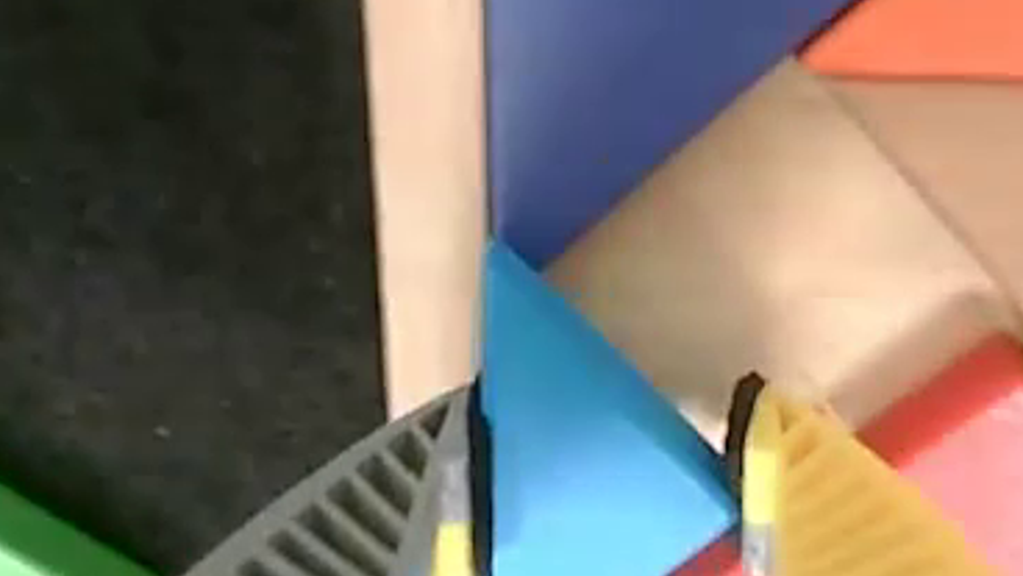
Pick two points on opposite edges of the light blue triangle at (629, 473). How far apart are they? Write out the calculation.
Actual span ≈ 2.2 cm
Opposite edges: (485, 473), (724, 473)
Span in the image = 724 − 485 = 239 px
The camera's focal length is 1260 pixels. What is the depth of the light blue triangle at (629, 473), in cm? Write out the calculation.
Distance = focal length × actual span / span in the image = 1260 × 2.2 / 239 = 11.6 cm
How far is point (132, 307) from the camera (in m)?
0.135
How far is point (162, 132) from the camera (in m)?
0.126
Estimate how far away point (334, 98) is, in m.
0.122
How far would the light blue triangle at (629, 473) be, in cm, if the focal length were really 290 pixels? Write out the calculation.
Distance = focal length × actual span / span in the image = 290 × 2.2 / 239 = 2.7 cm
